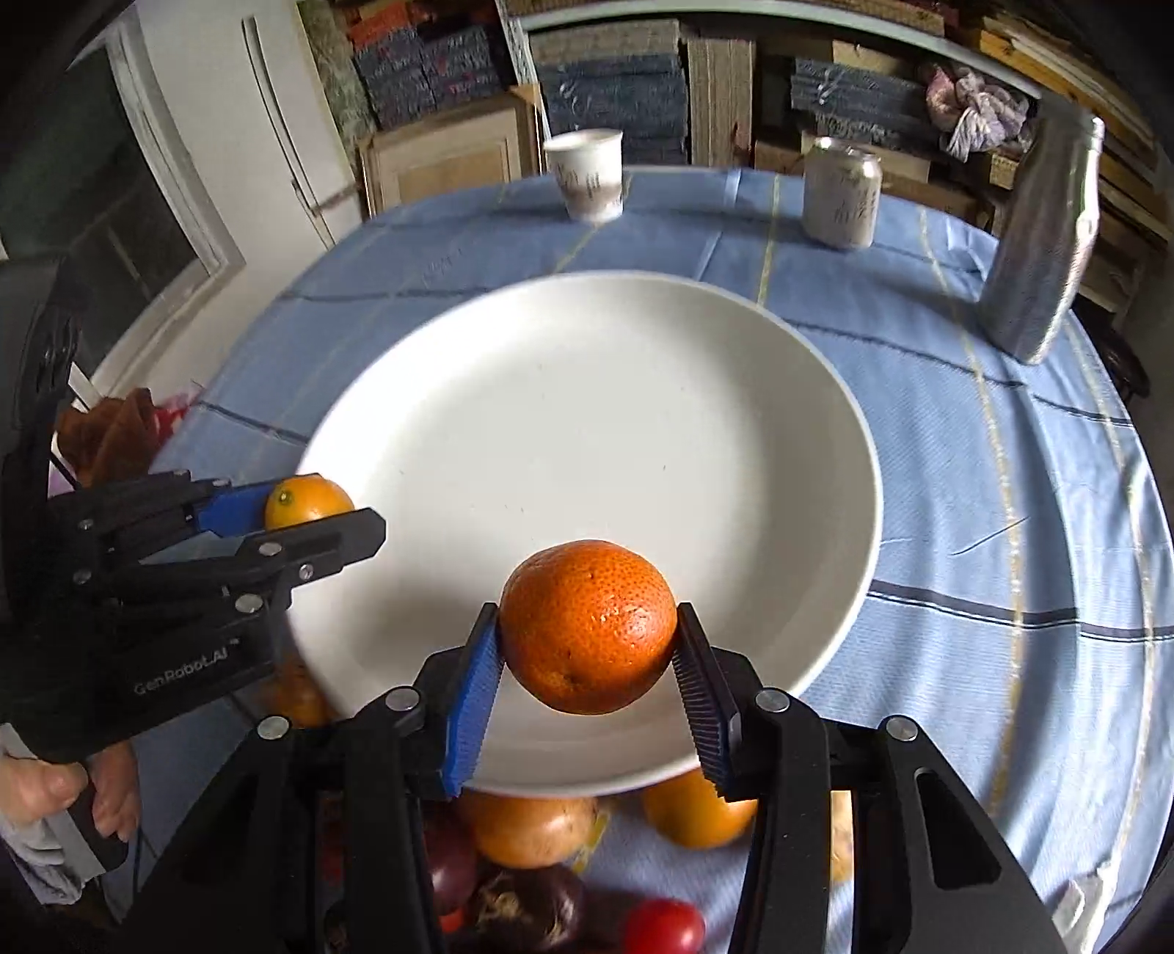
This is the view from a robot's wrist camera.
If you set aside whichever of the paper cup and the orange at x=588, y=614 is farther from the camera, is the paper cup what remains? No.
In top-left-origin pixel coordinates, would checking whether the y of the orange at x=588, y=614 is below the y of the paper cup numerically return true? No.
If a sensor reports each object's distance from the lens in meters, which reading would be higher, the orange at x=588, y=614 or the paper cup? The paper cup.
